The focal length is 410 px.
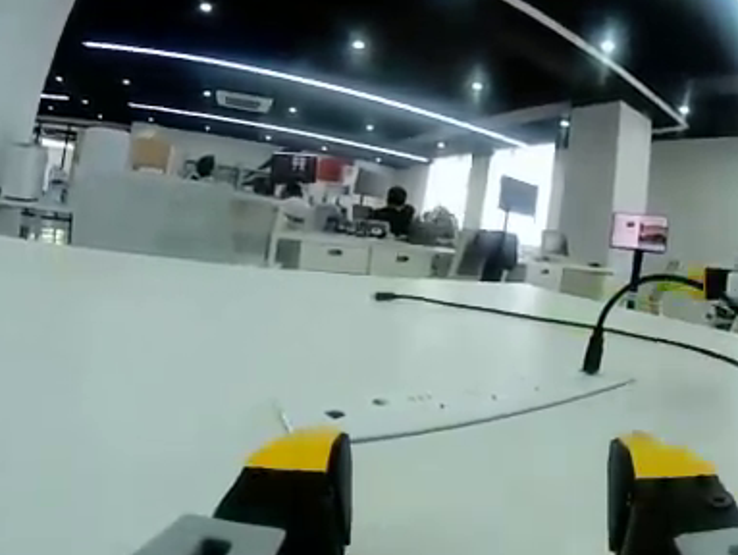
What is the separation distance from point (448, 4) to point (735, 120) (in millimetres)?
3583

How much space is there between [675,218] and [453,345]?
535.5cm

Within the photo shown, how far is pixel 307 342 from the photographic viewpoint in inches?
14.44

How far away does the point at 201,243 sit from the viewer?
0.95 meters

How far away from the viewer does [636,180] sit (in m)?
3.60

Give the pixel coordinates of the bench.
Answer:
(54,382)

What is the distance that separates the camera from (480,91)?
179.07 inches

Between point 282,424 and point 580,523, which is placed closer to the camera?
point 580,523

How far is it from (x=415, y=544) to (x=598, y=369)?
0.27 meters

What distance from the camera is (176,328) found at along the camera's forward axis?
1.110 feet

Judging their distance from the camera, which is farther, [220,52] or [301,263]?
[220,52]

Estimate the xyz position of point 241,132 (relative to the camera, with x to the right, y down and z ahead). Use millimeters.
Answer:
(-2144, -2229, 6050)

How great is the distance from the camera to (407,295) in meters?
0.66

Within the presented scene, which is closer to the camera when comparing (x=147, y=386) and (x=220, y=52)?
(x=147, y=386)

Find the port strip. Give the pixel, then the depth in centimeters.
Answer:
(461, 399), 26.3 centimeters

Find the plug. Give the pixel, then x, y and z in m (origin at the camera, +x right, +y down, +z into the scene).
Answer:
(594, 353), at (0.195, 0.072, 0.316)

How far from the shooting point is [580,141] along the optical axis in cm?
387.5

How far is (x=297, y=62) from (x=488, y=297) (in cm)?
470.8

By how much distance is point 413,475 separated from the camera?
17.4 cm

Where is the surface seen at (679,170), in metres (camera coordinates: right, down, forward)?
(3.945, -1.358, 4.001)
